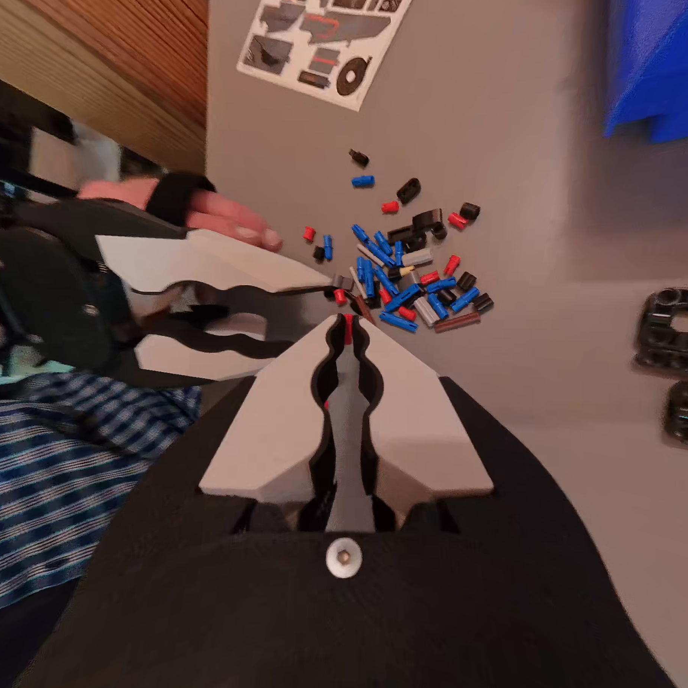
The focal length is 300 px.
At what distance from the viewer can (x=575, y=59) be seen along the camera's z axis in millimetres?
142

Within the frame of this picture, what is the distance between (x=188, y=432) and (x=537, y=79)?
216 millimetres

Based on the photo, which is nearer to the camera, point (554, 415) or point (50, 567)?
point (554, 415)

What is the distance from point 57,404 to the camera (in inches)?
11.91

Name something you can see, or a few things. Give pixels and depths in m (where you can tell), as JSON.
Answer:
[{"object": "red pin", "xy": [348, 331]}, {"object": "blue bin", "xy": [659, 64], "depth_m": 0.082}, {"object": "sticker sheet", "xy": [323, 37], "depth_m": 0.222}]

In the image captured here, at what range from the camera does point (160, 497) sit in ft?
0.202

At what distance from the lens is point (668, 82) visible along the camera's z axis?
0.089m

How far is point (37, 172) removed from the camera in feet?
6.077

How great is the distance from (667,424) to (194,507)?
0.558ft

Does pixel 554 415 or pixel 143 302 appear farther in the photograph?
pixel 143 302

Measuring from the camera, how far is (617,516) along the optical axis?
0.127 meters

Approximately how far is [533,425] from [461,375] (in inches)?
1.58

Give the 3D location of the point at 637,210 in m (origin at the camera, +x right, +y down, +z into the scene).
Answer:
(0.125, -0.056, 0.128)

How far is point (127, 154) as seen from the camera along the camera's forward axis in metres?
1.704

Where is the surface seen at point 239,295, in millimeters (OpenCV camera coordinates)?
(-89, -41, 259)

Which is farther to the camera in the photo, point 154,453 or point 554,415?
point 154,453

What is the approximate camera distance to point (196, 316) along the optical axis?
0.187 metres

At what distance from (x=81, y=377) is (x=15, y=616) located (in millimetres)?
210
